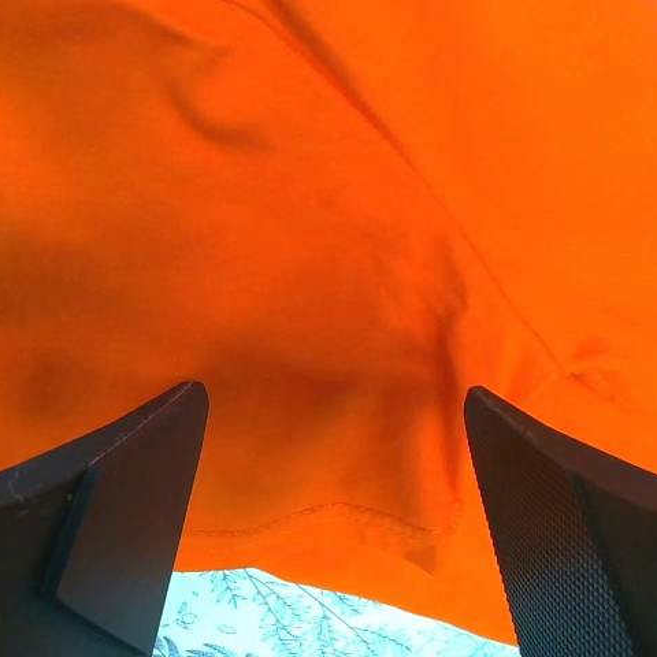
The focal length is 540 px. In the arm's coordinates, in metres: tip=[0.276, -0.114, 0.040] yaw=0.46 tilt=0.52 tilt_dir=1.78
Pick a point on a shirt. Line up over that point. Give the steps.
Shirt: pixel (319, 205)
Going straight down, the gripper lands at: (324, 377)
Gap right in the image ~ -0.002 m
Gap up in the image ~ 0.051 m
Image right, in the arm's axes = (cos(yaw), sin(yaw)) = (cos(0.46), sin(0.46)) = (0.896, 0.444)
Image up, in the arm's axes = (-sin(yaw), cos(yaw)) = (-0.444, 0.896)
Move = gap right * image right + gap up * image up = -0.002 * (0.896, 0.444) + 0.051 * (-0.444, 0.896) = (-0.024, 0.045) m
New position = tip + move = (0.276, -0.114) + (-0.024, 0.045) = (0.252, -0.069) m
Length of the move = sqrt((-0.024)**2 + 0.045**2) = 0.051 m
Lined up before the move (within 0.02 m)? 0.051 >= 0.02, so no
